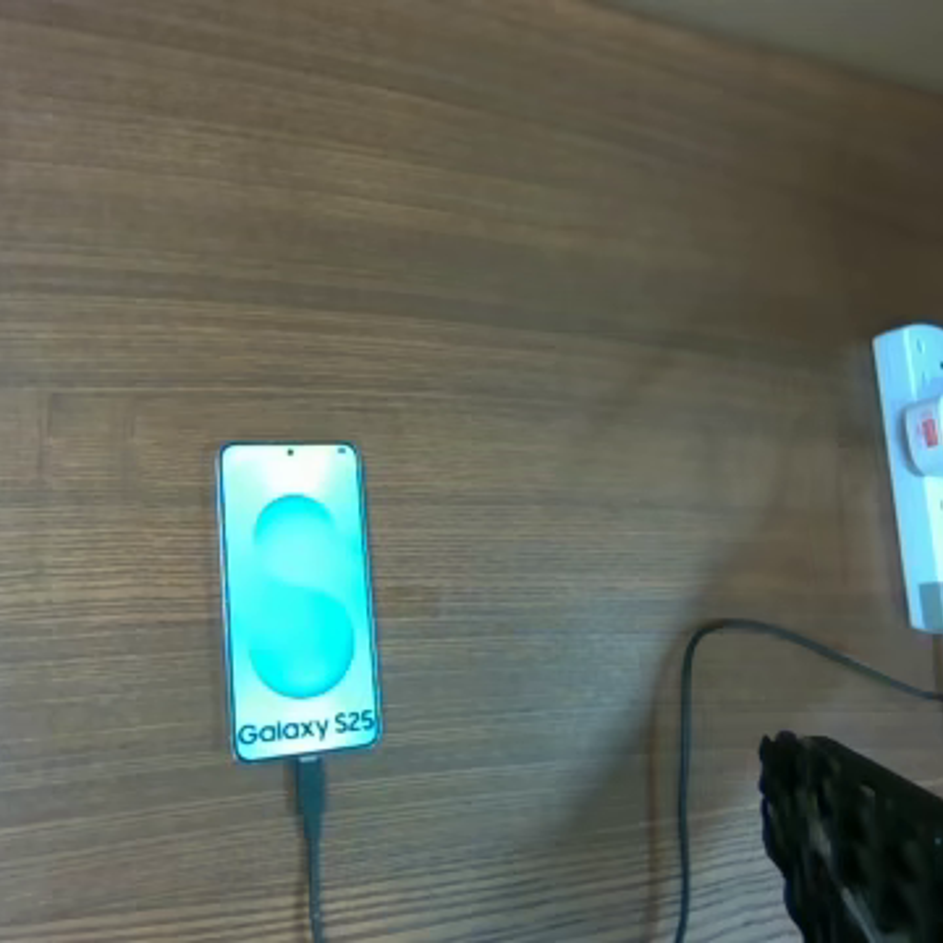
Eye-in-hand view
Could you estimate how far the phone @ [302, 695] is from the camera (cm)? roughly 38.8 centimetres
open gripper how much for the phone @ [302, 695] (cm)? roughly 7.0 centimetres
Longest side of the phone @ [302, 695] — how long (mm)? roughly 143 millimetres
